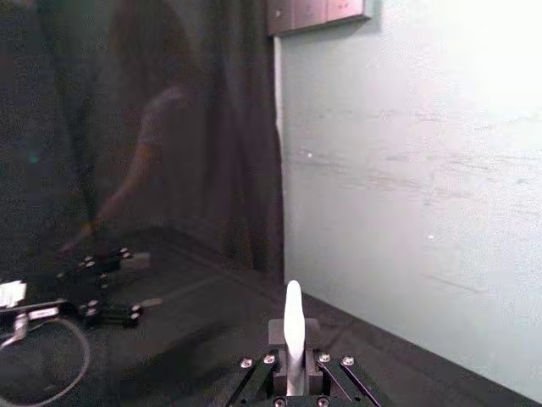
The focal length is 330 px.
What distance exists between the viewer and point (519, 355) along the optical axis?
0.62m

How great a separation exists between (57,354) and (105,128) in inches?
18.49

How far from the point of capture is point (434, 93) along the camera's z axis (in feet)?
2.03

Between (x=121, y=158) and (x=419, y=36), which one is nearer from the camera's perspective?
(x=419, y=36)

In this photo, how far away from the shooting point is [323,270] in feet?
2.96

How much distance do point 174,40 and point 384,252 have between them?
67.6cm

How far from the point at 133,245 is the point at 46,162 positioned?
24.4 centimetres

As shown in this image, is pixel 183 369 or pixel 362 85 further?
pixel 362 85

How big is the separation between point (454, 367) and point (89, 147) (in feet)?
2.48

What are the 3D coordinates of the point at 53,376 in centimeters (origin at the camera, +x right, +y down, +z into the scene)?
(-26.1, 20.7, 39.7)

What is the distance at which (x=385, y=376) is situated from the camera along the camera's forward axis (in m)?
0.39

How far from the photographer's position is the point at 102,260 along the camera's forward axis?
39.7cm

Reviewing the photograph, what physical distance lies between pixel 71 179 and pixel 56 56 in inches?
9.54

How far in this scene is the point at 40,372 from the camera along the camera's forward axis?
0.40 metres

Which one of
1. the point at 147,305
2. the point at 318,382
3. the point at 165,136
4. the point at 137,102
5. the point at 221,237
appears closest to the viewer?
the point at 318,382

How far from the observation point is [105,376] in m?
0.39

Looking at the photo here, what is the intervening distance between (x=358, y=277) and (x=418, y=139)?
1.191ft

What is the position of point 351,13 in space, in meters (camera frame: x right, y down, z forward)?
(0.160, -0.376, 0.651)

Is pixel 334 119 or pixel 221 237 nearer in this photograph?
pixel 334 119

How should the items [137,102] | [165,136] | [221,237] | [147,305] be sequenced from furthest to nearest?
[221,237], [165,136], [137,102], [147,305]

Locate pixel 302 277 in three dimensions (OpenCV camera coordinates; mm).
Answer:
(92, 212, 959)

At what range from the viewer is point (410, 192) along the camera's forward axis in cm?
69.2

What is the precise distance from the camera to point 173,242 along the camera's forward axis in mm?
772
